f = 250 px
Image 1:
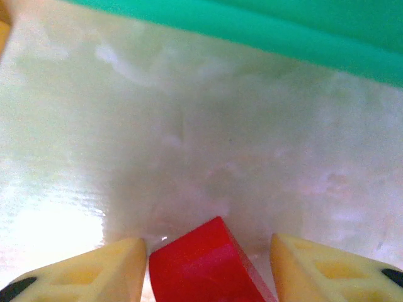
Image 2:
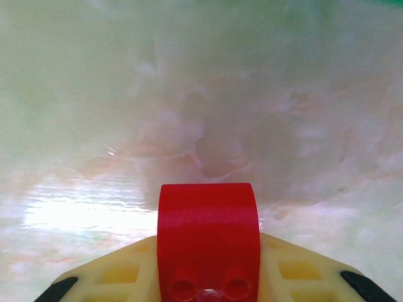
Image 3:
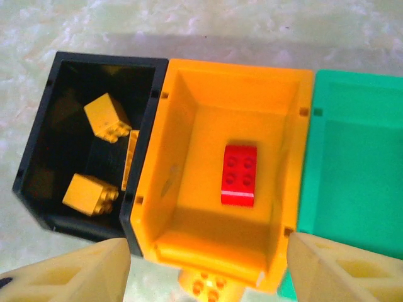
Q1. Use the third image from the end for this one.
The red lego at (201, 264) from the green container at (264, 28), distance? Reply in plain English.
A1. Estimated: 0.065 meters.

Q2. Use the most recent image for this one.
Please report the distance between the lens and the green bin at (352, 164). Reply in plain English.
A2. Its depth is about 0.237 meters.

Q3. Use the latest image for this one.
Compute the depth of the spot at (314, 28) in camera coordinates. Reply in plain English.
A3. Roughly 0.276 meters.

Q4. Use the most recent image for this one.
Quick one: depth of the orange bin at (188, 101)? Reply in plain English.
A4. It's about 0.246 meters away.

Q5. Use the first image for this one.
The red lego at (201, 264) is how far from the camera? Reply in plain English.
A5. The red lego at (201, 264) sits about 0.074 meters away.

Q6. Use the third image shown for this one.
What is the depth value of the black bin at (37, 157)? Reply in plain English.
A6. That's 0.230 meters.

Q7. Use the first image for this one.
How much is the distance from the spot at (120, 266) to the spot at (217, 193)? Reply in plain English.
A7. 0.040 meters or so.

